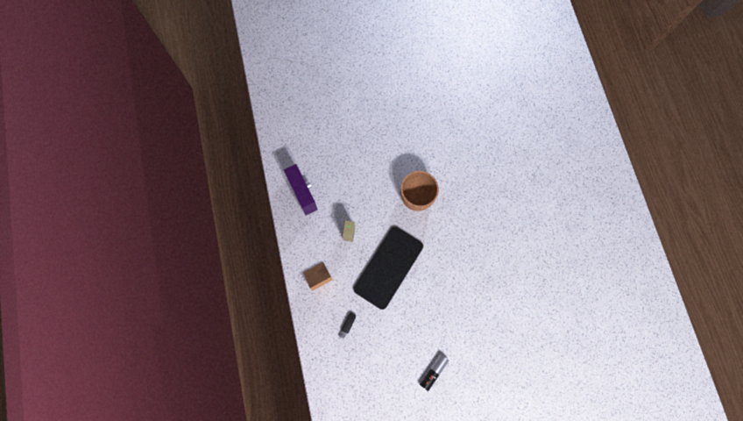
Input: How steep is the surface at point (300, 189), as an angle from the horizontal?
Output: approximately 0°
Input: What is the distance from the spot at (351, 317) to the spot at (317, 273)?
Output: approximately 10.7 centimeters
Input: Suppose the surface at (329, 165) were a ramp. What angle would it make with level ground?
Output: approximately 0°
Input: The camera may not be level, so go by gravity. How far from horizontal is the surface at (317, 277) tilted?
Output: approximately 52°
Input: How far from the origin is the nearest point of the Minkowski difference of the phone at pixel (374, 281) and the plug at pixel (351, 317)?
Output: approximately 3.4 centimeters
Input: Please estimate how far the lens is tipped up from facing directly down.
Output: approximately 14°
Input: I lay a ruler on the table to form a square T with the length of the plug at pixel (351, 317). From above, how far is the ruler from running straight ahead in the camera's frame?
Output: approximately 64°
